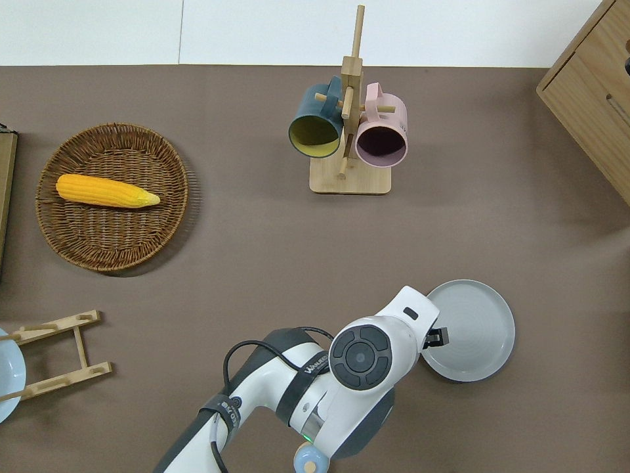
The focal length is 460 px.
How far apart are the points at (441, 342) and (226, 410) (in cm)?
36.1
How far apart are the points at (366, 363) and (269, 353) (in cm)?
13.1
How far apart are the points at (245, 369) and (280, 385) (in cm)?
4.5
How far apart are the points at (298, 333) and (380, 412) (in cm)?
14.1
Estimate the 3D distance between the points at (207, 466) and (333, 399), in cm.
14.0
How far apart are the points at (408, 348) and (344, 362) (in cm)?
9.1
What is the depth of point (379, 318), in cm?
53.5
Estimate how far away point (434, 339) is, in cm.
71.4
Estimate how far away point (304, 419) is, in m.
0.52
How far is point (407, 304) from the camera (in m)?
0.64
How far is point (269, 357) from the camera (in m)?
0.54
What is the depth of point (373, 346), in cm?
49.0
